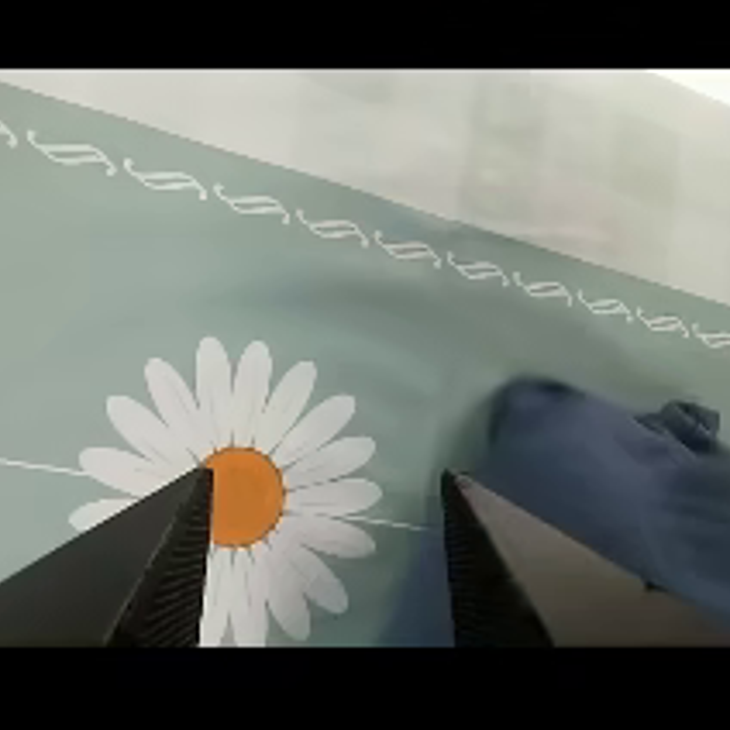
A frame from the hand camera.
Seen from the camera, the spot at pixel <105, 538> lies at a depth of 3.5 in.
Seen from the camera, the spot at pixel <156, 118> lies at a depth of 12.5 in.
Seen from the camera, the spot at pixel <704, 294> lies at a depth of 16.6 in.
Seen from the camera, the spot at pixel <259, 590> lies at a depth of 12.4 in.
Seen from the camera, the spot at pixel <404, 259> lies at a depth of 14.0 in.
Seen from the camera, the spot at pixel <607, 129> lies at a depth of 16.0 in.
